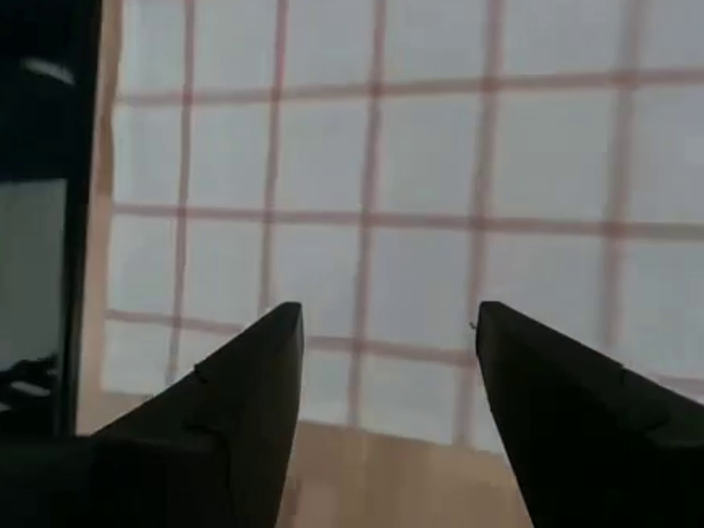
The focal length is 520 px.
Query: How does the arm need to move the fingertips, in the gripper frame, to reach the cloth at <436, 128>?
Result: 1.3 in to the right, 0.7 in up and 6.2 in forward
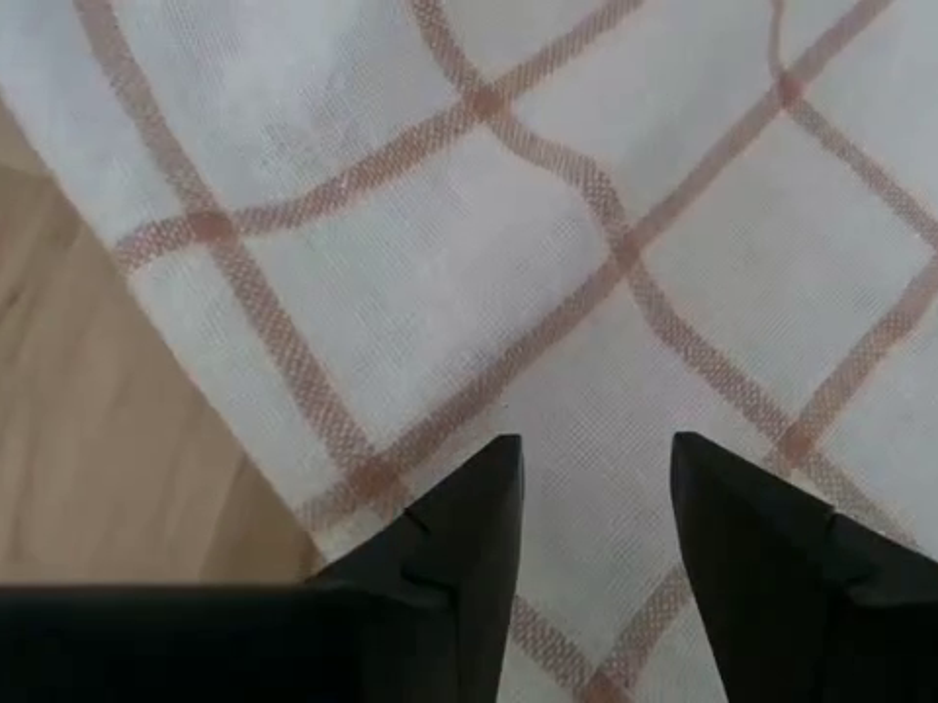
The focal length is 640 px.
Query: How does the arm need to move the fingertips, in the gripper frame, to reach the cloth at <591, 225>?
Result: 0.0 in to the left, 1.4 in up and 1.6 in forward
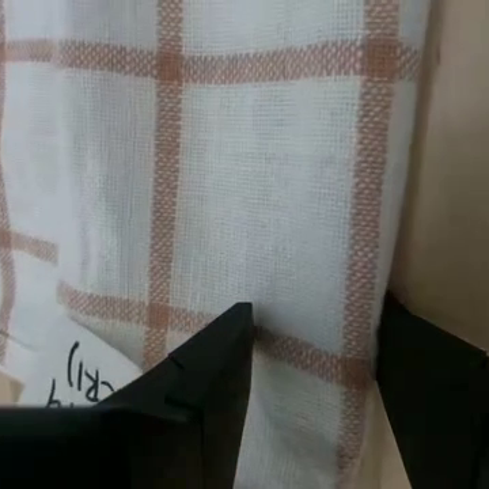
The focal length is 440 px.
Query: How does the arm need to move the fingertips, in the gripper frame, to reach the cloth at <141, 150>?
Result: 1.8 in to the left, 1.6 in up and 0.9 in forward
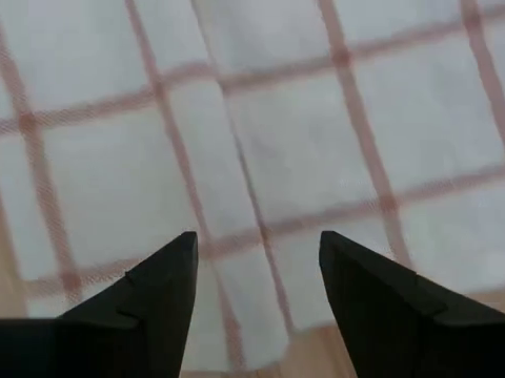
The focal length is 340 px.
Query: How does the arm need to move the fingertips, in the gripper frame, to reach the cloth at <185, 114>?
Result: 1.2 in to the left, 1.3 in up and 2.3 in forward
